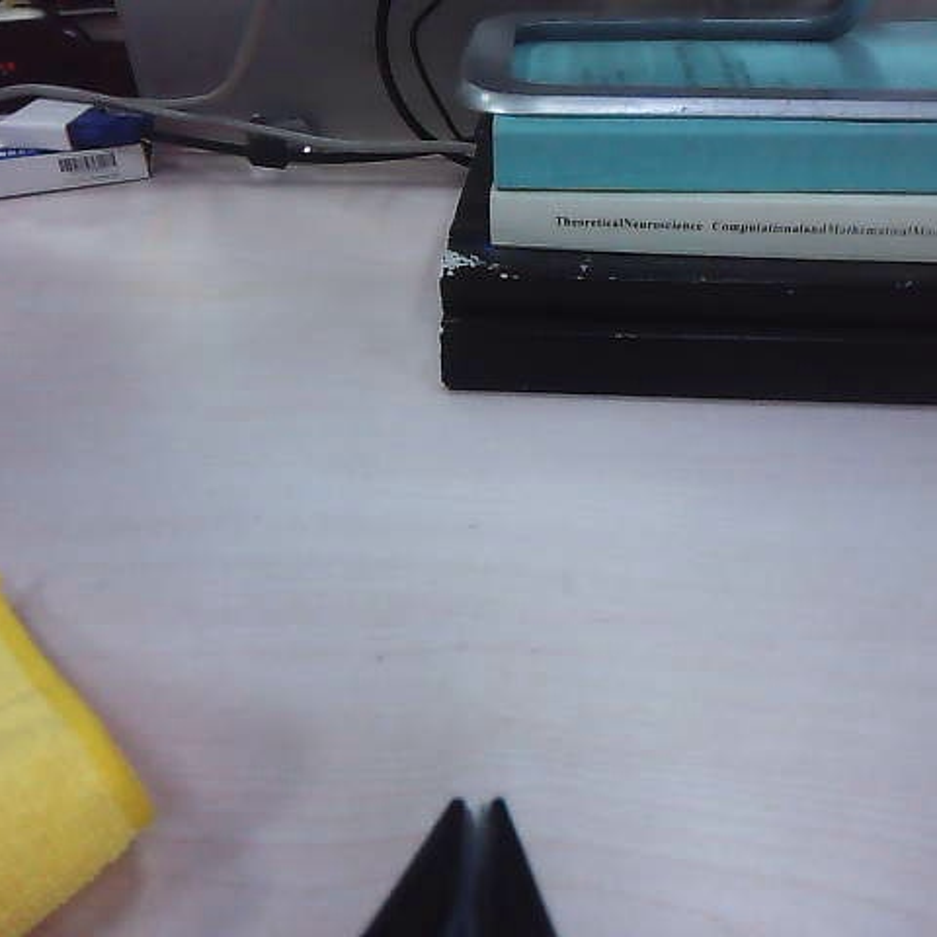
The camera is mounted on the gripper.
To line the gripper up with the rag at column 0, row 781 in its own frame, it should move 11.1 centimetres left and 7.4 centimetres down.
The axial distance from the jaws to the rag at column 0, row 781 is 6.1 centimetres.
